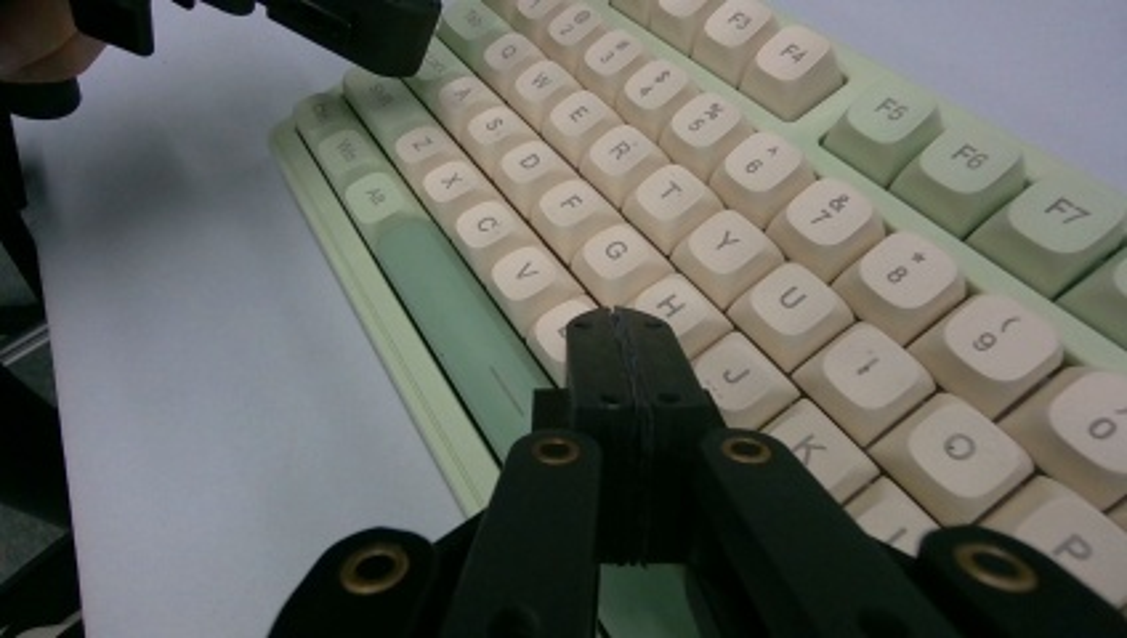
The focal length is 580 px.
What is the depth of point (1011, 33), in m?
0.180
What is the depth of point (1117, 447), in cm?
8.8
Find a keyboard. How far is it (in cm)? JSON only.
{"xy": [660, 158], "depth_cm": 14.0}
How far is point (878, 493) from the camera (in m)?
0.096
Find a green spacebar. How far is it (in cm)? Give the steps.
Position in the image: (487, 362)
Endpoints: (430, 350), (496, 309)
Size in the image = sqrt((496 - 430)^2 + (350 - 309)^2) = 78 px
Physical size ≈ 1.7 cm
Distance = focal length * physical size / size in the image = 580 * 1.7 / 78 = 12.6 cm
